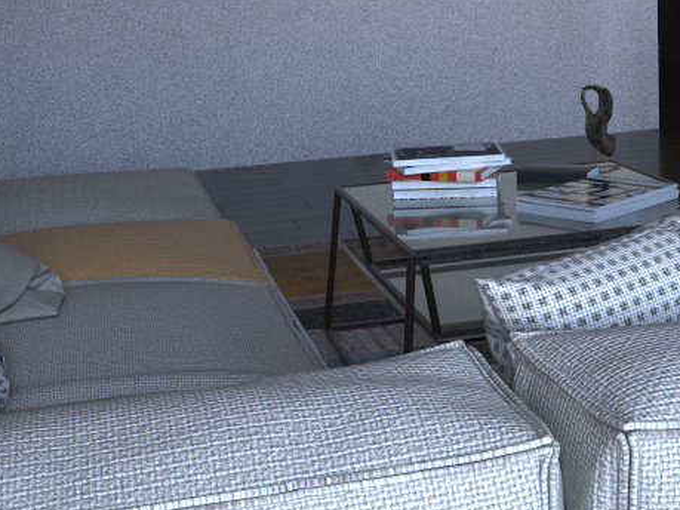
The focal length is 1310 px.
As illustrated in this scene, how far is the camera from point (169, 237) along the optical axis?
9.47ft

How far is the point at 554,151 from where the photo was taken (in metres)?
6.03

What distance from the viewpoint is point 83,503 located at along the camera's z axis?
95 cm

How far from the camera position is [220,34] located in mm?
6001

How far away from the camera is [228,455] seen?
3.23 feet

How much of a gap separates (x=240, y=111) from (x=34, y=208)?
2798mm

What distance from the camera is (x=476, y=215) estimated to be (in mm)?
2876

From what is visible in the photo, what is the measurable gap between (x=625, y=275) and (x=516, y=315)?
0.12 metres

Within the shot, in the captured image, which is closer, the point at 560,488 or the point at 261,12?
the point at 560,488

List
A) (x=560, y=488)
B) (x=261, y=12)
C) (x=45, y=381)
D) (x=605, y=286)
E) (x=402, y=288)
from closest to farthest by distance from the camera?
(x=560, y=488) < (x=605, y=286) < (x=45, y=381) < (x=402, y=288) < (x=261, y=12)

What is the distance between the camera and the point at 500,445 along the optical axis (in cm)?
99

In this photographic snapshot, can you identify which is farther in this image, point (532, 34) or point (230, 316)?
point (532, 34)

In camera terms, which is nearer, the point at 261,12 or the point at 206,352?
the point at 206,352

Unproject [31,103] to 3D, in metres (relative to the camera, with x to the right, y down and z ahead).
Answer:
(-1.37, -0.68, 5.91)

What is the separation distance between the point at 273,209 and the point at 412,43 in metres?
1.47

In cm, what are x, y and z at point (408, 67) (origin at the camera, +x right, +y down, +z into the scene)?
(32, -89, 620)

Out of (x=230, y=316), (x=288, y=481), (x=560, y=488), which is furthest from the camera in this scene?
(x=230, y=316)

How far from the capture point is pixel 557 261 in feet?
4.29

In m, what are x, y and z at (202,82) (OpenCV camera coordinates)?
(-0.63, -0.79, 6.03)

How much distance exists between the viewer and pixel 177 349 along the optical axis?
2064 millimetres

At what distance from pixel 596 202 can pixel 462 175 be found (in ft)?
1.22

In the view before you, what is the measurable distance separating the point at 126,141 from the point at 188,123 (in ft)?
0.96

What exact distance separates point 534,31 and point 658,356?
17.6ft
